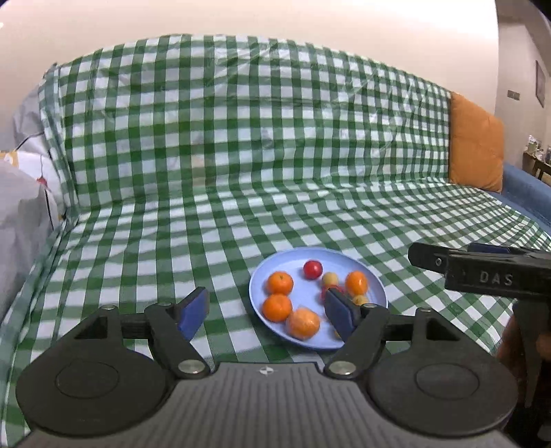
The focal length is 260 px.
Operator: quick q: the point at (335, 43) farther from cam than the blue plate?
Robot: Yep
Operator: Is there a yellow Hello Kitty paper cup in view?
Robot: Nope
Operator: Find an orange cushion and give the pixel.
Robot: (475, 145)
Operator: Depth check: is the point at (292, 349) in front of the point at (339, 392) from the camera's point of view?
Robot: Nope
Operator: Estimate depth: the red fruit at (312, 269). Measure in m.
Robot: Roughly 0.388 m
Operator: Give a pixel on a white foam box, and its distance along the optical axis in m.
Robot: I'd need a view that shows the white foam box, and this one doesn't.
